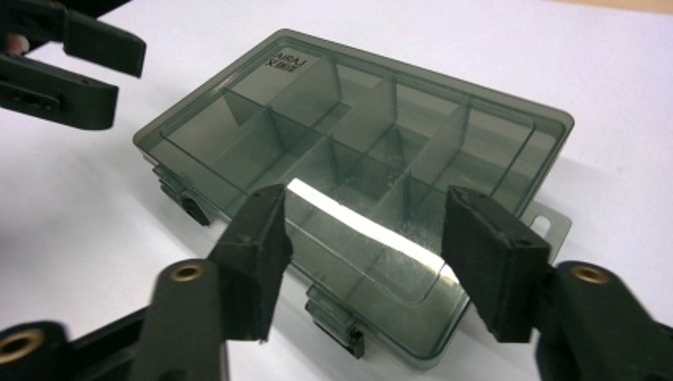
[request] At what distance from the camera does the latch located at column 337, row 316 appear? Answer in a sentence.
[reply] The distance from the camera to the latch located at column 337, row 316 is 12.9cm.
[request] The surface at column 23, row 80 — depth? Answer in a sentence.
[reply] The z-distance from the camera to the surface at column 23, row 80 is 15.5cm.
[request] distance from camera to the surface at column 643, row 145? Answer in a sentence.
[reply] Measured from the camera, the surface at column 643, row 145 is 19.7cm away.
[request] How far is the surface at column 400, row 57 from where the picture was taken? Answer in a sentence.
[reply] The camera is separated from the surface at column 400, row 57 by 28.6cm.
[request] What is the distance between the camera and the surface at column 523, row 354? Answer in a sentence.
[reply] From the look of it, the surface at column 523, row 354 is 14.5cm from the camera.
[request] What distance is the surface at column 472, row 110 from the camera at? Answer in a sentence.
[reply] From the viewpoint of this photo, the surface at column 472, row 110 is 18.9cm away.
[request] Distance of the surface at column 124, row 202 from the lens? Answer in a sentence.
[reply] The surface at column 124, row 202 appears at a camera distance of 23.5cm.
[request] Tell me the distance between the camera and the surface at column 76, row 105. Answer in a sentence.
[reply] The z-distance from the camera to the surface at column 76, row 105 is 16.4cm.
